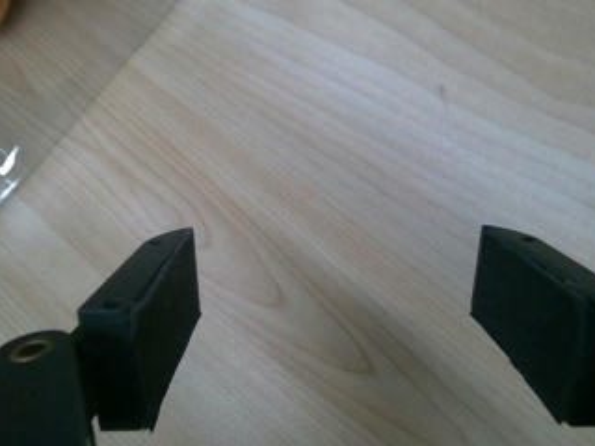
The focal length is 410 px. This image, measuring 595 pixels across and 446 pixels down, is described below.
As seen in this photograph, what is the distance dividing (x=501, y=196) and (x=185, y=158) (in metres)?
0.12

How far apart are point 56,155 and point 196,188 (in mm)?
69

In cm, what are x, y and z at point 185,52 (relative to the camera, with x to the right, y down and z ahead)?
(-5.0, -7.6, 18.1)

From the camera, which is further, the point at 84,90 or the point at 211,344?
the point at 84,90

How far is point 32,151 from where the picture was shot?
181 mm

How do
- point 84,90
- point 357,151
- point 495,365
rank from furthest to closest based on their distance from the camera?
point 84,90 → point 357,151 → point 495,365

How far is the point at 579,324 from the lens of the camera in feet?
0.22

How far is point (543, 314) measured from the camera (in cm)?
7.4

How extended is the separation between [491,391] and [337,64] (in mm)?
135

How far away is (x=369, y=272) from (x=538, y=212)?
63 mm

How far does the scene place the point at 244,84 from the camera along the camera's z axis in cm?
17.2

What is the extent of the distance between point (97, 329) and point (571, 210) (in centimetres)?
15.0

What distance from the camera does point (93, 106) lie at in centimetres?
18.2

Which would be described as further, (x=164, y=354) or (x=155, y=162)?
(x=155, y=162)

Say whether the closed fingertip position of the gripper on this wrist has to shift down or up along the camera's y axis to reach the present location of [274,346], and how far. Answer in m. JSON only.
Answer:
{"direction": "down", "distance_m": 0.038}

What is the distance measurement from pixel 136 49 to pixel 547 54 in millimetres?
174

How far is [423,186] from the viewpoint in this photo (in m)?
0.15

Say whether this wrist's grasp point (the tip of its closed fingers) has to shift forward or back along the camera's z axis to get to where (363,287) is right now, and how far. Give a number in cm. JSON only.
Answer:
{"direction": "forward", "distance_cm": 3.3}

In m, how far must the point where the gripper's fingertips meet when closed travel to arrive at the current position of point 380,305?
0.04

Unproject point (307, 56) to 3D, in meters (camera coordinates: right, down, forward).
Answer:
(0.004, -0.070, 0.171)

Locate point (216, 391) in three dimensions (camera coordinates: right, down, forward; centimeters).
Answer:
(-2.9, 6.1, 14.6)

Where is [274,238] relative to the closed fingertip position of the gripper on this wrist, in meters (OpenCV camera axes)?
(-0.019, 0.000, 0.043)

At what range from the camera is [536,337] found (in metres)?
0.08

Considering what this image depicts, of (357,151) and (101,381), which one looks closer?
(101,381)

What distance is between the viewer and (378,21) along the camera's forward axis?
170 millimetres

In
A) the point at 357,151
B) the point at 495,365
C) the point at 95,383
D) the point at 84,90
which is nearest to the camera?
the point at 95,383

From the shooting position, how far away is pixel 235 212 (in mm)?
160
